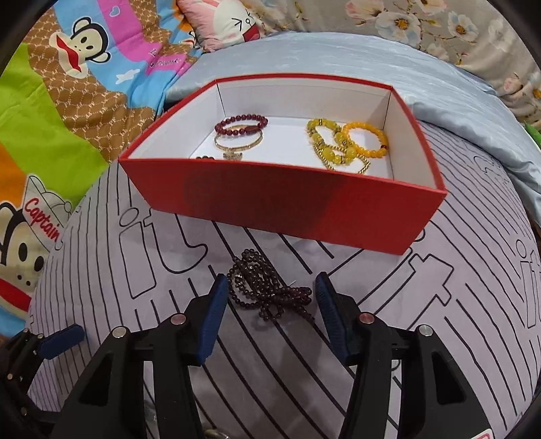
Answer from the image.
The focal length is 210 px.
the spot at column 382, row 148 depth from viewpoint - 19.2 cm
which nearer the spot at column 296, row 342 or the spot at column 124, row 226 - The spot at column 296, row 342
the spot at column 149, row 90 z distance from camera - 32.6 cm
